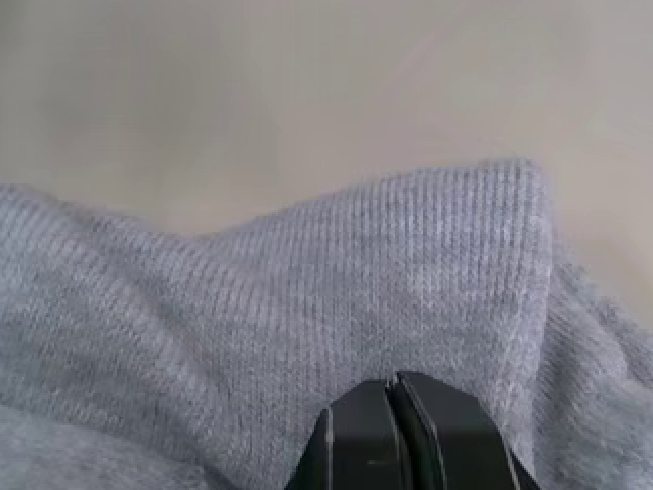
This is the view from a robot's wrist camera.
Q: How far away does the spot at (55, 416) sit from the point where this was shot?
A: 9.5 cm.
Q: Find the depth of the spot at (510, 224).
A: 9.7 cm.
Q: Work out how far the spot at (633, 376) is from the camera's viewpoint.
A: 9.7 cm.
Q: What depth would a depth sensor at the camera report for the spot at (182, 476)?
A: 9.2 cm.
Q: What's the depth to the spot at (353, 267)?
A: 10.4 cm.
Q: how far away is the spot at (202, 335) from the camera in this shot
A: 10.3 cm.
